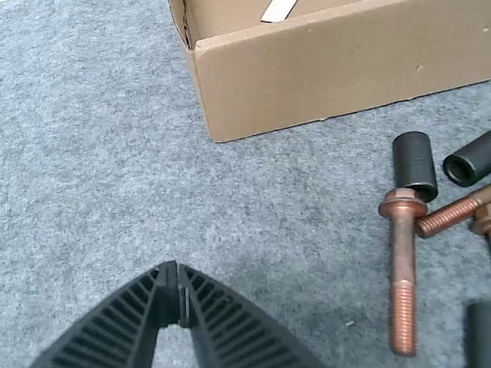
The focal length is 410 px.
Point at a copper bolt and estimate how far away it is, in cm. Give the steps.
Position in the image: (401, 206)
Opposite edges: (403, 188), (403, 354)
Apparent size = 354 - 188 = 166 px
True size ~ 7.3 cm
Depth = focal length * true size / apparent size = 410 * 7.3 / 166 = 18.0 cm
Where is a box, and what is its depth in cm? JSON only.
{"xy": [355, 48], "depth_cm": 20.1}
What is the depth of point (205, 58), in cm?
19.4
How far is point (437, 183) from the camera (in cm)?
20.7
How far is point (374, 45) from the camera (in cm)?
20.1
